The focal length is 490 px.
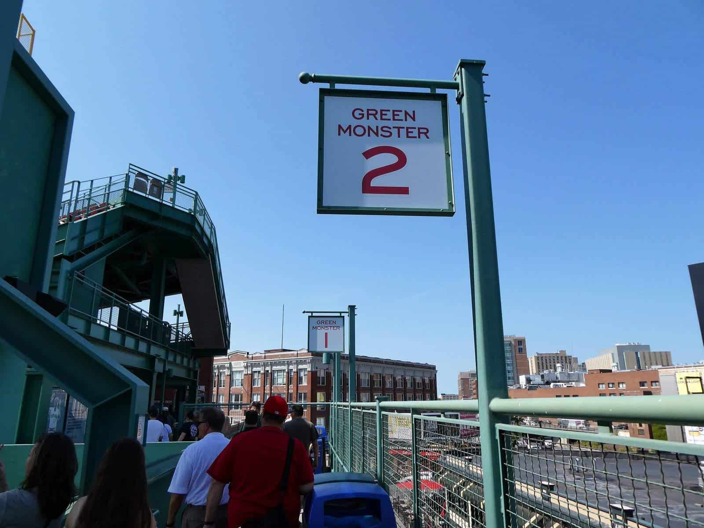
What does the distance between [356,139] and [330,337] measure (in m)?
16.9

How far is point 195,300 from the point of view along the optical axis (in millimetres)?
25312

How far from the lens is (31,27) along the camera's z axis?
9336 millimetres

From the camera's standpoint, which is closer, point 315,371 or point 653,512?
point 653,512

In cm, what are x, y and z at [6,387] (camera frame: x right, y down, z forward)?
(-488, 175, 688)

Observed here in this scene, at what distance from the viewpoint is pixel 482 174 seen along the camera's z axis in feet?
11.0

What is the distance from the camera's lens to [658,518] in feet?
4.58

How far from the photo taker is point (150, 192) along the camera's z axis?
19859 mm

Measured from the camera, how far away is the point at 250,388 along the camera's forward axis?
75500mm

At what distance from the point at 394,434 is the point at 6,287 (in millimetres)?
4057

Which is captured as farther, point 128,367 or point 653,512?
point 128,367

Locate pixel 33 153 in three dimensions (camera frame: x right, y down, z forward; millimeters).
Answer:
(-4883, -1691, 7453)

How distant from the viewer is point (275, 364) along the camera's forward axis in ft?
247

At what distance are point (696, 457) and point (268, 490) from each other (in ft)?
10.2

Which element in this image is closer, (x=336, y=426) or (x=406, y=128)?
(x=406, y=128)

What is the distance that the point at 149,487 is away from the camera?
5.49 meters

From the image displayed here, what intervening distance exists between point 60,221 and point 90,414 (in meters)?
13.9

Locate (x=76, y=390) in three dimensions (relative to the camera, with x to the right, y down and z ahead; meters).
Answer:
(-2.47, 1.13, 4.36)

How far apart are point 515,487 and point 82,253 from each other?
1794 centimetres

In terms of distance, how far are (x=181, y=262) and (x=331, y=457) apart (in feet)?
44.0

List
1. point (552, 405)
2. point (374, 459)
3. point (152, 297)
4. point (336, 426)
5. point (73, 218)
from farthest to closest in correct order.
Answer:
point (152, 297), point (73, 218), point (336, 426), point (374, 459), point (552, 405)

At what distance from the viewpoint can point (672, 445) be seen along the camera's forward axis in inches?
52.0

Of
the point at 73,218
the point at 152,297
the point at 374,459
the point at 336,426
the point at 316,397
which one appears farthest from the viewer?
the point at 316,397
